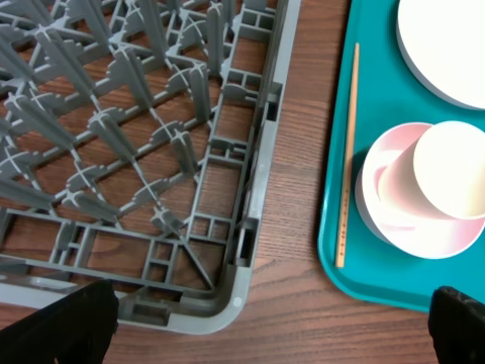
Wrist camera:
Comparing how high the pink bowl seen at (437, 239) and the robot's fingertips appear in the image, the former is higher.
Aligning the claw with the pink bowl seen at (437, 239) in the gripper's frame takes 5.6 inches right and 3.8 inches down.
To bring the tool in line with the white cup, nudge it right.
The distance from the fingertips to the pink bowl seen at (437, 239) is 9.4 inches.
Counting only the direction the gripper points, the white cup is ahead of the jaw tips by 5.7 inches.
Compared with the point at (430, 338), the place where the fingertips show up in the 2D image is higher.
